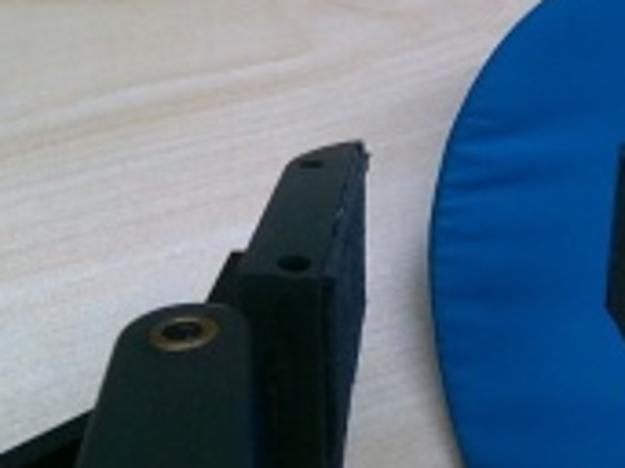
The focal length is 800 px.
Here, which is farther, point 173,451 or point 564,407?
point 564,407

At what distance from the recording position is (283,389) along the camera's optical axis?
84 mm

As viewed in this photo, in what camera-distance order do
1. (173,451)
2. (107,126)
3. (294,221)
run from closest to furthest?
(173,451) < (294,221) < (107,126)

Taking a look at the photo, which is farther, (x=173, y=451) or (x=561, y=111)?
(x=561, y=111)

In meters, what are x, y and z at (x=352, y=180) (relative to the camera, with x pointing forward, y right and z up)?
(0.102, 0.005, 0.007)

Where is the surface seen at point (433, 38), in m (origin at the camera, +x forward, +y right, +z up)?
(0.196, 0.031, 0.049)

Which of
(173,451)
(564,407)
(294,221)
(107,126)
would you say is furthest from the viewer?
(107,126)

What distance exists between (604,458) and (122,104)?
0.126 m

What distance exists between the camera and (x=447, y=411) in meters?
0.147

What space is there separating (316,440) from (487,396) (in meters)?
0.067

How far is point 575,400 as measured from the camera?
14.3 centimetres

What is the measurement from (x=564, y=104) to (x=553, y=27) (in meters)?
0.015

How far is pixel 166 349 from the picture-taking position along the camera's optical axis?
0.245 feet

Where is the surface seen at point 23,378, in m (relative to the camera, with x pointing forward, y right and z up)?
(0.152, -0.051, -0.026)

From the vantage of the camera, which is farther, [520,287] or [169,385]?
[520,287]

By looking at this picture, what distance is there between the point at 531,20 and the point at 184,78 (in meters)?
0.083

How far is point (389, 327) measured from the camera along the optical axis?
0.157 metres

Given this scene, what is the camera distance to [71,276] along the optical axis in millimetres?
163

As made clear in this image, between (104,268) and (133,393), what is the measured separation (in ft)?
0.321

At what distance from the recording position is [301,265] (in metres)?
0.083

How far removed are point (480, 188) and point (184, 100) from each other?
0.074 meters

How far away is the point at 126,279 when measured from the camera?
0.533 feet

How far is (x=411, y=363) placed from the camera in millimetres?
153
